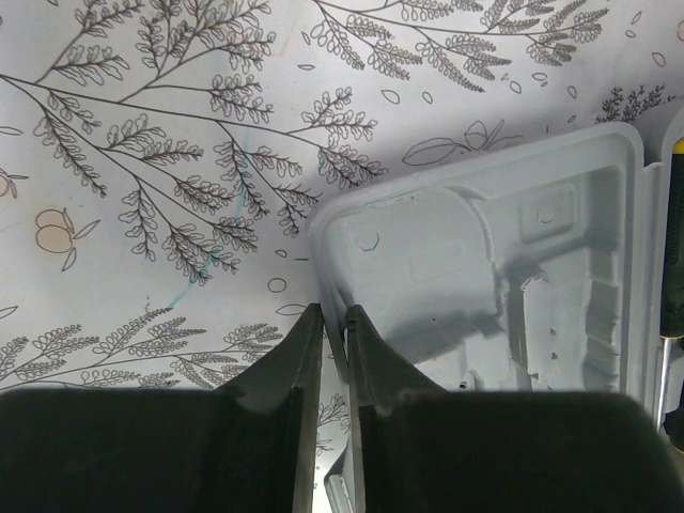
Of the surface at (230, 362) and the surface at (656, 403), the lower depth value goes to the surface at (230, 362).
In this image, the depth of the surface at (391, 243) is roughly 14.7 cm.
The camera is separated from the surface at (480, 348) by 15.5 cm.
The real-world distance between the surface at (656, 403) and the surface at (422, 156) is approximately 15.8 cm.
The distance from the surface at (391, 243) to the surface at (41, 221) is 10.9 cm.
